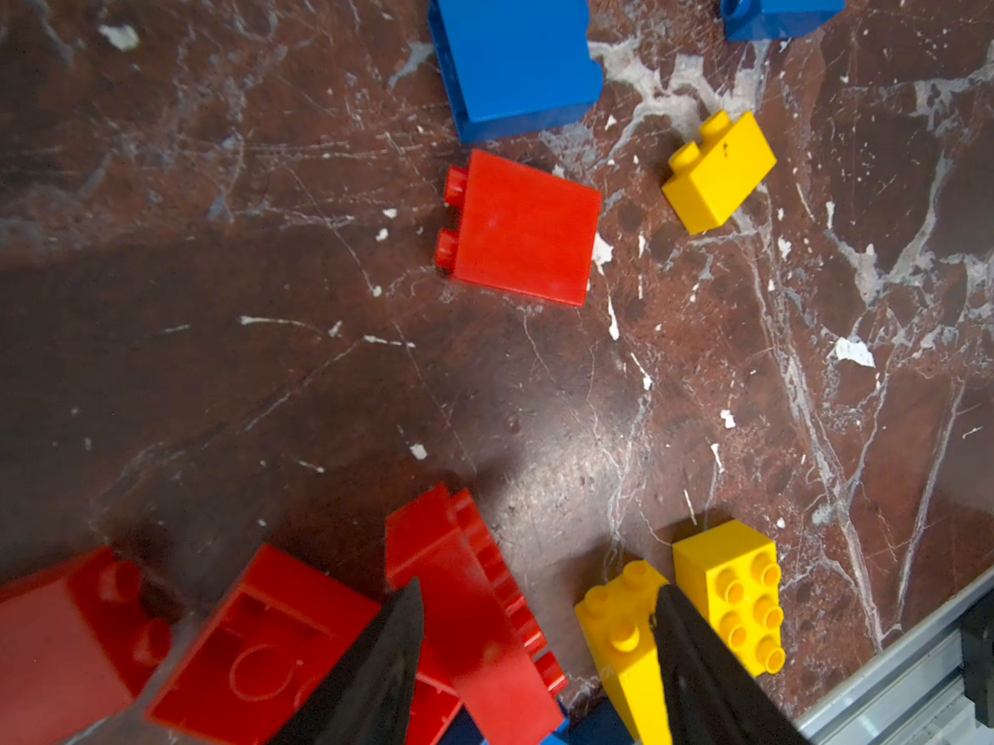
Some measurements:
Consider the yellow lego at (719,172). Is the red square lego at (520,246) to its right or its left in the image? Left.
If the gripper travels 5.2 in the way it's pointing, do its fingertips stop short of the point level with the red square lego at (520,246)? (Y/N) N.
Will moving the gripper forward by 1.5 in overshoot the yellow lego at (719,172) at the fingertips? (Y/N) N.
